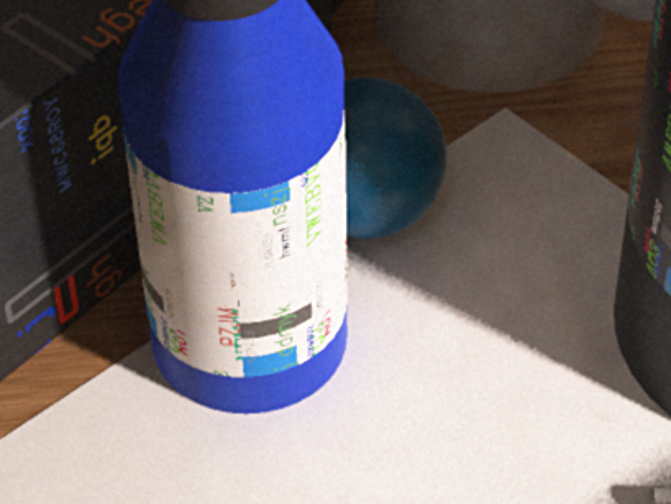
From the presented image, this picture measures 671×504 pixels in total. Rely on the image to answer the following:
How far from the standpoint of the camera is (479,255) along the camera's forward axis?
1.716 ft

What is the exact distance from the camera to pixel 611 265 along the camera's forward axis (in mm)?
520

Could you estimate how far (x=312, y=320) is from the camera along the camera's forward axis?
471 mm

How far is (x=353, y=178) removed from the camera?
1.634 ft

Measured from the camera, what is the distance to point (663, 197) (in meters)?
0.45

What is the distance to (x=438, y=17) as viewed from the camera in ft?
1.81

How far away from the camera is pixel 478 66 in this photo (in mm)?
560

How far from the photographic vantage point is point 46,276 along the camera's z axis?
0.49 meters

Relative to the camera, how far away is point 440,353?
500mm
